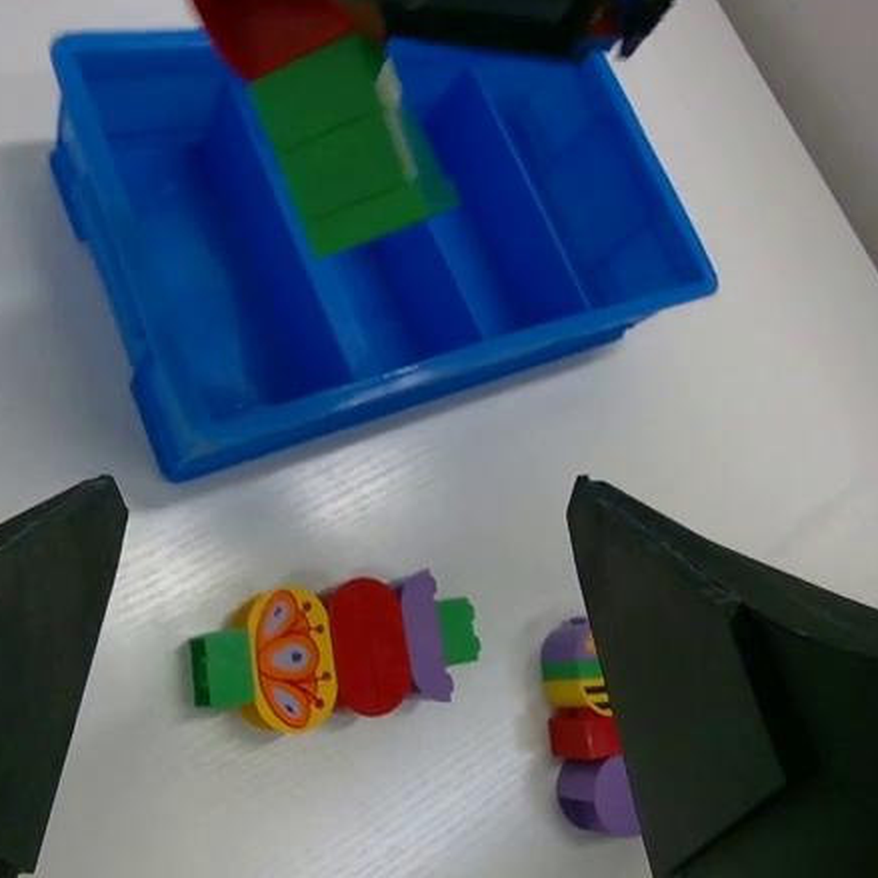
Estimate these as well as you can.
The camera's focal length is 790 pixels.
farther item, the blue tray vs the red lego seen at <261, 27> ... the blue tray
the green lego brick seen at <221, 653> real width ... 26 millimetres
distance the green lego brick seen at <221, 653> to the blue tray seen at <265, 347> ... 162 millimetres
